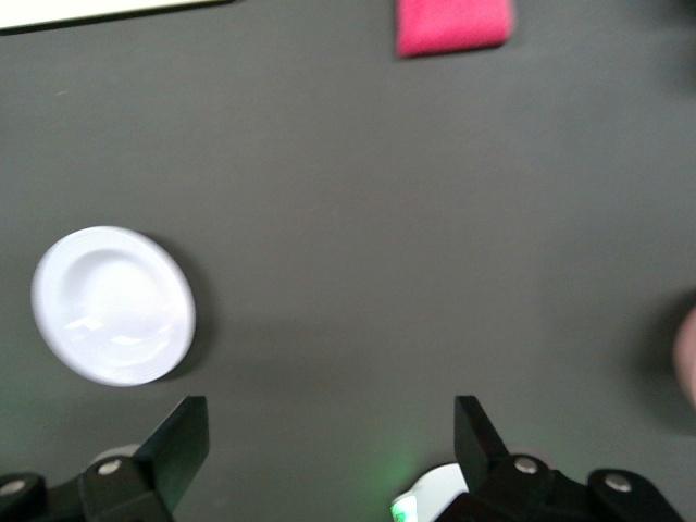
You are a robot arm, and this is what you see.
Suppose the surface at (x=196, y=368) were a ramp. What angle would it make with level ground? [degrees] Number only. 0
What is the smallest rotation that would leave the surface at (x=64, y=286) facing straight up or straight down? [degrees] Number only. 25
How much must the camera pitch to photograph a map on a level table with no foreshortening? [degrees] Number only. 13
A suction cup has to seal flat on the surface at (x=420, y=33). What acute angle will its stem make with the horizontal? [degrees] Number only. 85
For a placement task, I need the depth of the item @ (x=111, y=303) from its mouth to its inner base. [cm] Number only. 2.3
